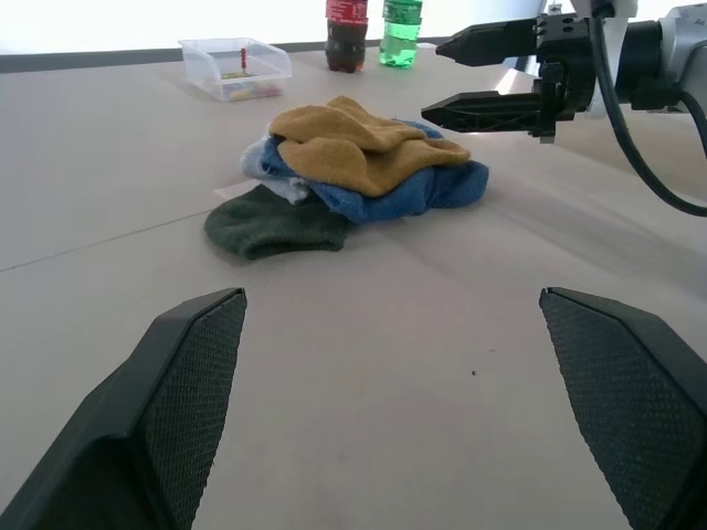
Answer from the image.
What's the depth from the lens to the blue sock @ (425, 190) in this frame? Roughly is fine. roughly 343 millimeters
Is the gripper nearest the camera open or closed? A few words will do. It is wide open
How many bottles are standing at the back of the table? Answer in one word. Two
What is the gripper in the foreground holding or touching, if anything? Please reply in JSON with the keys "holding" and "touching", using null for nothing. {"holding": null, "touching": null}
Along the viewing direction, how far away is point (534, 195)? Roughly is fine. roughly 397 millimeters
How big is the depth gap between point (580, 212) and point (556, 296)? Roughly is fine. roughly 282 millimeters
